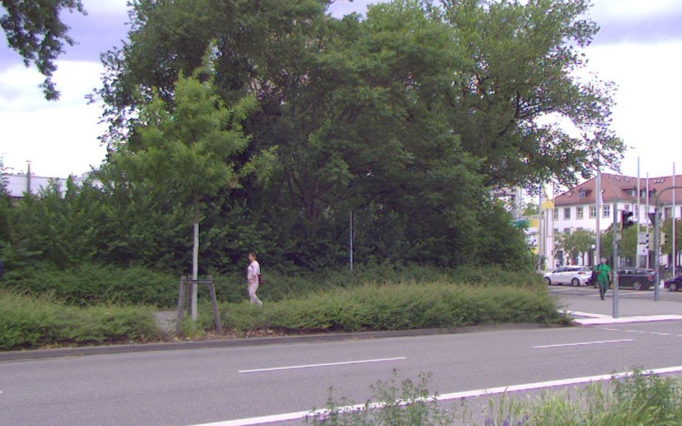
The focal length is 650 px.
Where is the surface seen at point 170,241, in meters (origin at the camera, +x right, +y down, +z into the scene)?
(-5.11, 0.84, 19.23)

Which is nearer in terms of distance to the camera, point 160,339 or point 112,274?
point 160,339

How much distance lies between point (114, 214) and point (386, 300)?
906 cm

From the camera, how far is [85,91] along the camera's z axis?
828 inches

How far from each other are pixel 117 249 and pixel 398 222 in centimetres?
1012

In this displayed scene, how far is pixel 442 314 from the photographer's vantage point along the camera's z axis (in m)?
15.4

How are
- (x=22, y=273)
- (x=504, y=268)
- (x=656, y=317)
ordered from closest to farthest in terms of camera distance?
(x=22, y=273)
(x=656, y=317)
(x=504, y=268)

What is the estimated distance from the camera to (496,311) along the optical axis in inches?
642

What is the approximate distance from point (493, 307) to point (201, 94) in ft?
28.3

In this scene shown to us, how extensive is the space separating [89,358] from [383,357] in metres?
4.55

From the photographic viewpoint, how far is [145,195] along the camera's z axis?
754 inches

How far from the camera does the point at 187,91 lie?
12.9 metres

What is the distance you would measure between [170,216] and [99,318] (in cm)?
731

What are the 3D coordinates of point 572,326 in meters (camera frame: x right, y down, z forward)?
(5.37, 2.56, 15.07)

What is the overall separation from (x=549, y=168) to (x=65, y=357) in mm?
35296

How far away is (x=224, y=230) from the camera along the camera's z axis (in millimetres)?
20920

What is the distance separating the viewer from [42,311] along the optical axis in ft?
36.3

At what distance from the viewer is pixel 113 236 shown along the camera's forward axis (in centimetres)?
1836

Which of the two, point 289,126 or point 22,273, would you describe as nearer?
point 22,273

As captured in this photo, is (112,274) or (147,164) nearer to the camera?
(147,164)

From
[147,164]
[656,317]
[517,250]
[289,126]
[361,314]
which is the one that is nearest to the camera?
[147,164]

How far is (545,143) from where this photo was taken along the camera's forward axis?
3267 centimetres

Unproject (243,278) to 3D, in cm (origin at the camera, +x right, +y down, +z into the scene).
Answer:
(-303, 196, 2002)
